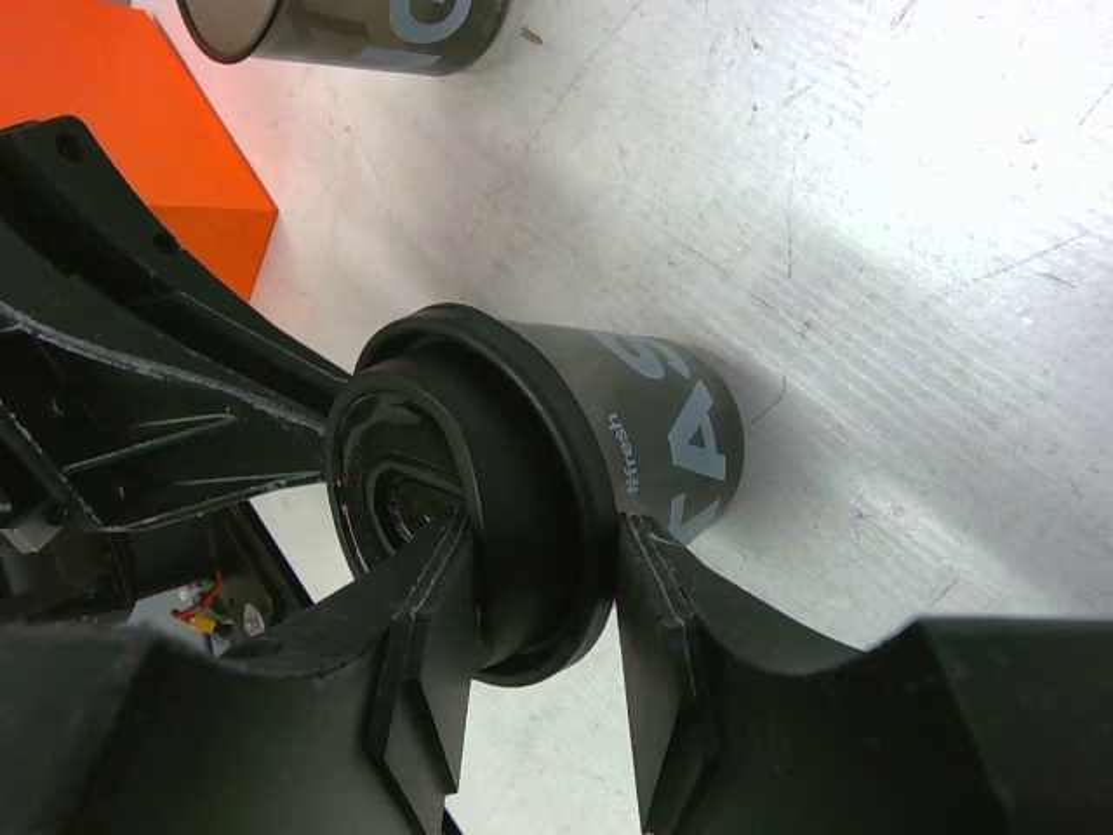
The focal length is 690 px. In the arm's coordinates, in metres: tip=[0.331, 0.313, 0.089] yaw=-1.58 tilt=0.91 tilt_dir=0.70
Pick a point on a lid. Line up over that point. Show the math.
Lid: at (531, 564)
Where the gripper would land: (727, 426)
Gap right in the image ≈ 0.013 m, ignoring height (the point only appears left of the landing spot because of the viewpoint)
Gap up in the image ≈ -0.004 m
Image right, in the arm's axes = (cos(yaw), sin(yaw)) = (cos(-1.58), sin(-1.58)) = (-0.009, -1.000)
Image up, in the arm's axes = (-sin(yaw), cos(yaw)) = (1.000, -0.009)
Move = gap right × image right + gap up × image up = 0.013 × (-0.009, -1.000) + (-0.004) × (1.000, -0.009) = (-0.004, -0.013) m
New position = tip + move = (0.331, 0.313) + (-0.004, -0.013) = (0.327, 0.300) m
Distance to move = √((-0.004)² + (-0.013)²) = 0.014 m
Already lined up (within 0.02 m)? 0.014 < 0.02, so yes
